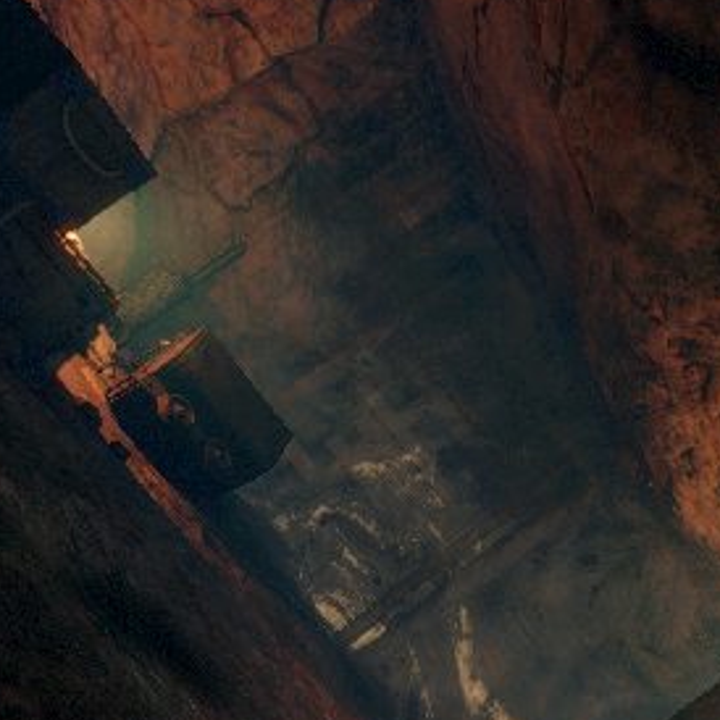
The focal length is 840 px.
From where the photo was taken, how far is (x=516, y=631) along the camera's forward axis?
1201 cm

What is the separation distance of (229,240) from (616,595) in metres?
7.39

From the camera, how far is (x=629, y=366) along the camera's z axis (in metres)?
8.22

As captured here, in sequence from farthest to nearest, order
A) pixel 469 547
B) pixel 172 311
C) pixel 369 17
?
pixel 172 311, pixel 469 547, pixel 369 17

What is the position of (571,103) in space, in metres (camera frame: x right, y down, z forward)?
(1.66, -1.88, 6.82)

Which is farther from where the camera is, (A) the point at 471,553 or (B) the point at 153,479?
(A) the point at 471,553

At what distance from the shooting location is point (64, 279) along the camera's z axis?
7.24m

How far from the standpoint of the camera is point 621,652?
38.1 ft

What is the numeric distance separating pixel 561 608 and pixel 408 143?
22.9 feet

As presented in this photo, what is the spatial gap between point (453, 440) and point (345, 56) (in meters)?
5.52

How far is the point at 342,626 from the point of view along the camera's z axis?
11393 mm

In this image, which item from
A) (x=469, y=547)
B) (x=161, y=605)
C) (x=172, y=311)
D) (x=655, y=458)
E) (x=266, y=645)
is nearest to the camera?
(x=161, y=605)

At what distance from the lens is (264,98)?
11849 mm

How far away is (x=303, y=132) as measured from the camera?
1215 cm

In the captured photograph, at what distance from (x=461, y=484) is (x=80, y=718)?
10.7 m

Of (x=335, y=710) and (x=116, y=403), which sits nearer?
(x=335, y=710)

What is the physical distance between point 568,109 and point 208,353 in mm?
4462

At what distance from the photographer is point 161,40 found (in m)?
11.2

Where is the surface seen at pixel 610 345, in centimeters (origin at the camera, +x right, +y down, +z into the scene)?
(256, -12, 848)

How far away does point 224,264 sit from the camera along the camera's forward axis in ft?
40.5

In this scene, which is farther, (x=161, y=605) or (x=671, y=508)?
(x=671, y=508)

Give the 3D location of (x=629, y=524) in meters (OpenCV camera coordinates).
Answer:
(3.94, 2.39, 11.68)

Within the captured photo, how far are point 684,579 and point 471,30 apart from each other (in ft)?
23.8
